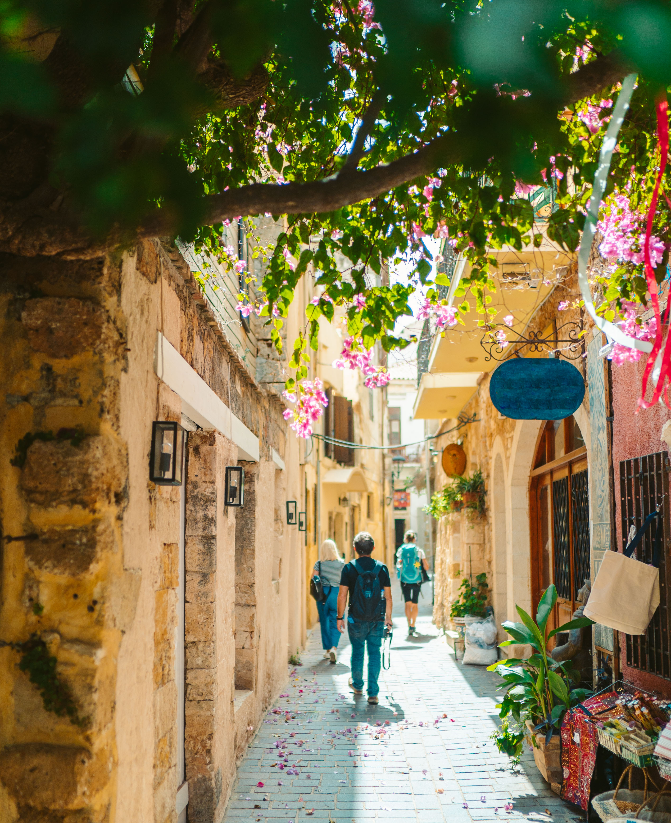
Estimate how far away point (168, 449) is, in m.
2.961
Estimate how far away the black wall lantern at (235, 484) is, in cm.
514.8
